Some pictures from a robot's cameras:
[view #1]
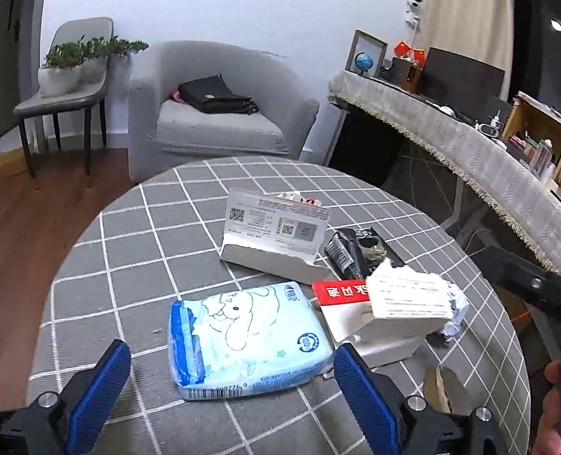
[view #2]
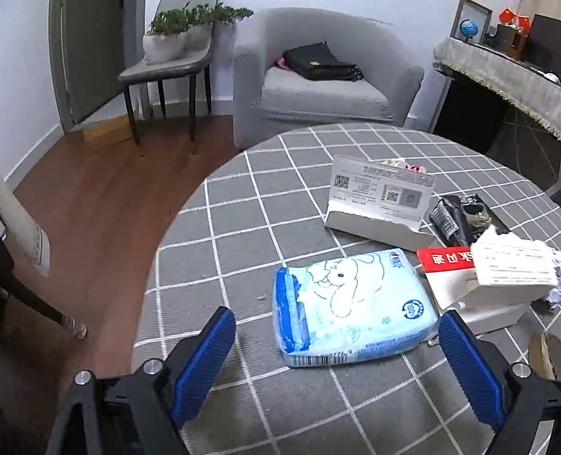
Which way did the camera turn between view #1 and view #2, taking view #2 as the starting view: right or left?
right
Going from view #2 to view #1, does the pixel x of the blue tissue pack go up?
no
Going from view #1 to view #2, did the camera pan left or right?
left
